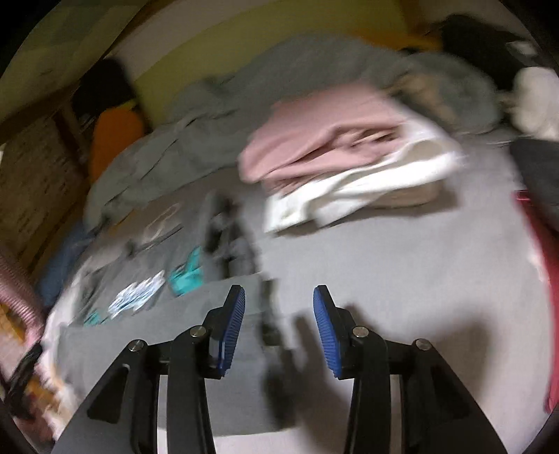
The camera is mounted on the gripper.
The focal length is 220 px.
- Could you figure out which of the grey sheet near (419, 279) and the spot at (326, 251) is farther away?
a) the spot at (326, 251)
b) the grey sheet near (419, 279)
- a) the spot at (326, 251)
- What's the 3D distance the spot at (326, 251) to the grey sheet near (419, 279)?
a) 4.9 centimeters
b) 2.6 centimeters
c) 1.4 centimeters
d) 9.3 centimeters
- d) 9.3 centimeters
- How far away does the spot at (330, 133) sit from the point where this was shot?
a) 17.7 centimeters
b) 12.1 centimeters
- a) 17.7 centimeters
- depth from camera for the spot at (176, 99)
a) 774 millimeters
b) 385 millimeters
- a) 774 millimeters
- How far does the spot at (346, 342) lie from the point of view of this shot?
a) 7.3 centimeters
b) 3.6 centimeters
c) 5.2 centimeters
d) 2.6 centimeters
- a) 7.3 centimeters
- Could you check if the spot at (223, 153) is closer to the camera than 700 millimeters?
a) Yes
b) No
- a) Yes
